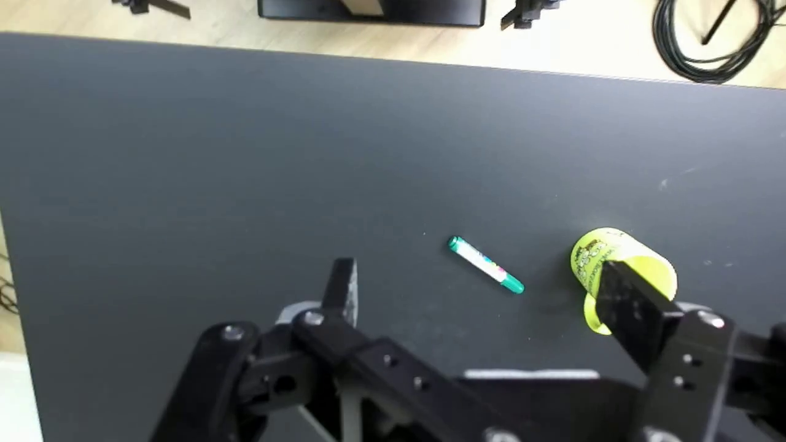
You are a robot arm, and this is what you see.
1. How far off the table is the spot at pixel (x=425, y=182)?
0.0 cm
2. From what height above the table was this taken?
57.0 cm
